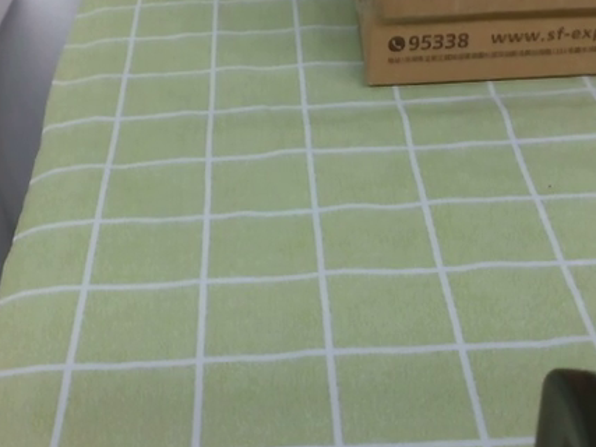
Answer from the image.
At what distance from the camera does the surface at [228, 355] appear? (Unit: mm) The depth is 323 millimetres.
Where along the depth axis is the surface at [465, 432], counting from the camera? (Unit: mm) Estimated at 295 millimetres.
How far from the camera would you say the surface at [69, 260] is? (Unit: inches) It's roughly 14.4 inches from the lens.
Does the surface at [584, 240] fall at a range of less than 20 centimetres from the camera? no
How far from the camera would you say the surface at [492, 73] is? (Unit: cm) Looks like 45.8 centimetres.
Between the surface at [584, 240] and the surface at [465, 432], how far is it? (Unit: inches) ~4.6 inches
